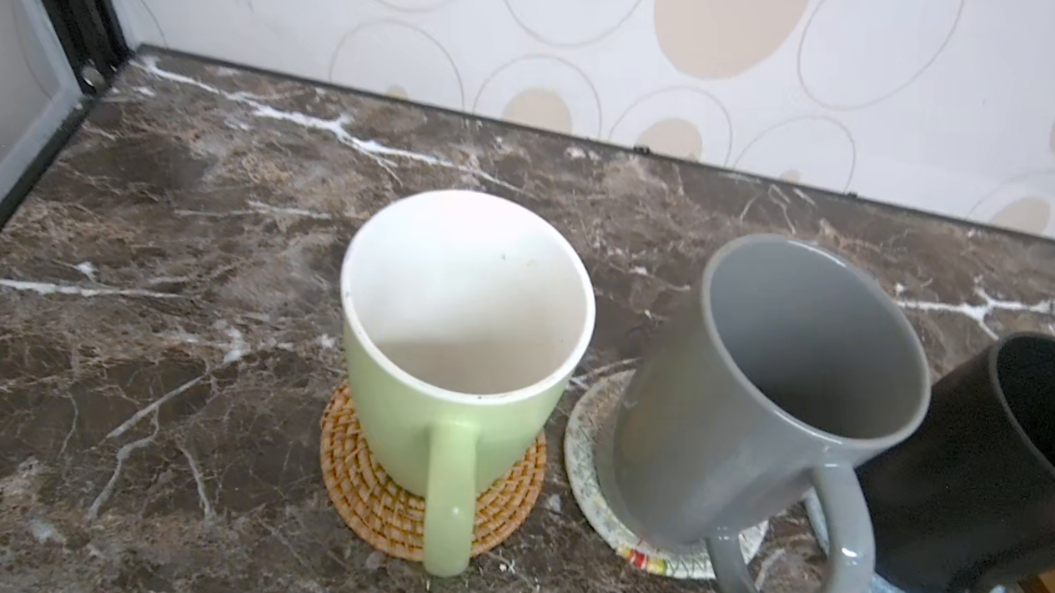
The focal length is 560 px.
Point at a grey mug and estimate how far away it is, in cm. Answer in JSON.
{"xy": [781, 378], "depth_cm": 24.3}
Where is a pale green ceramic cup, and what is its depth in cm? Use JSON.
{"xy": [464, 284], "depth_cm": 23.0}
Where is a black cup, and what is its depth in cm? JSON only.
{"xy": [1043, 472], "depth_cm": 20.1}
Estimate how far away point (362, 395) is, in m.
0.18
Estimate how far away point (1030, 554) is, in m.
0.22
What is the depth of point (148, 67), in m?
0.37
